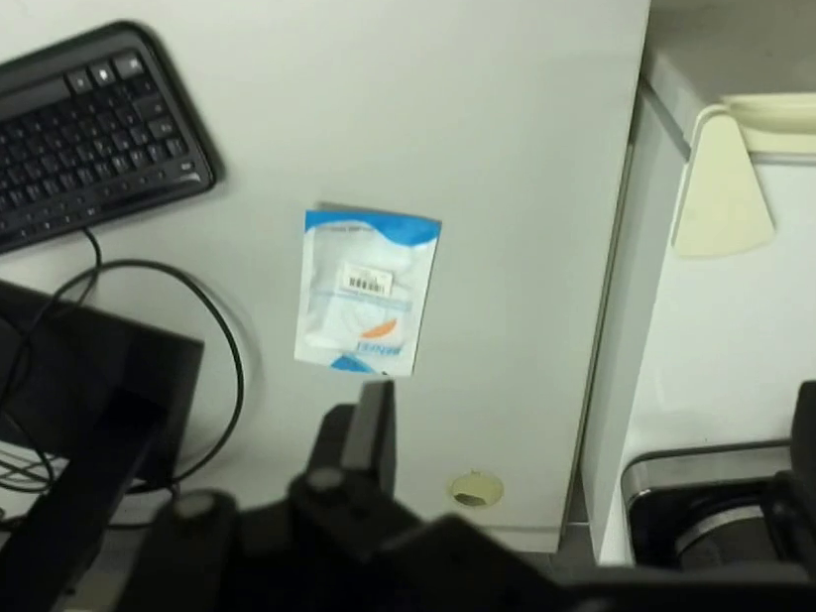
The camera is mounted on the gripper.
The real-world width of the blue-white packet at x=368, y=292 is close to 13.6 cm.
